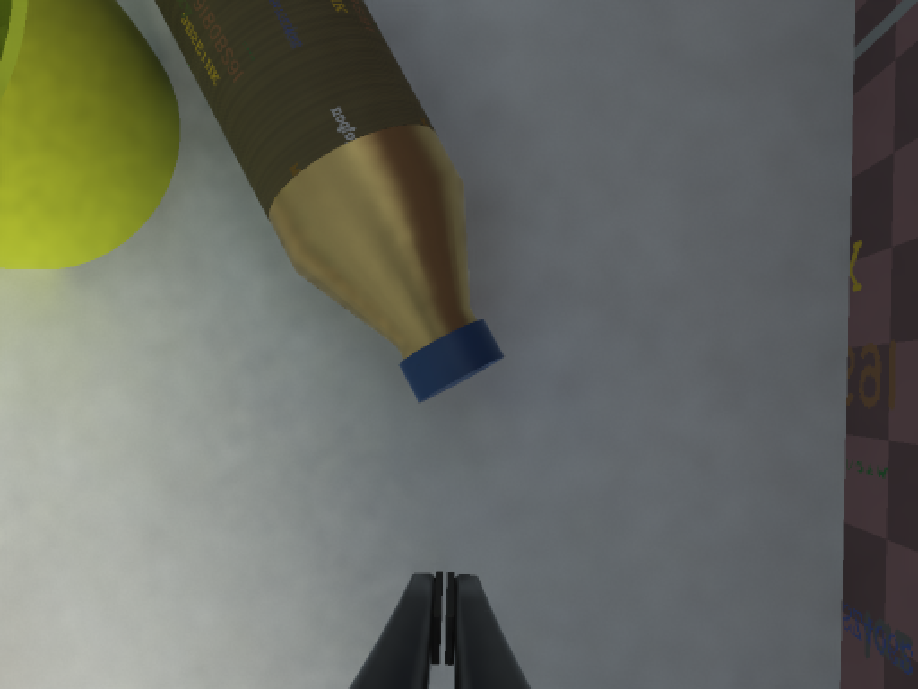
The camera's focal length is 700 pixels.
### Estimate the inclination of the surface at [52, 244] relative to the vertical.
about 5°

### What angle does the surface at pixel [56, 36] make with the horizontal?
about 90°

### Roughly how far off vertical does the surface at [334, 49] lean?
about 62°

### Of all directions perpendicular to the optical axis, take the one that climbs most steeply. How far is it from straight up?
about 85°

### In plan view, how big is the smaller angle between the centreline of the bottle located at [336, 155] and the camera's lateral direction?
about 62°

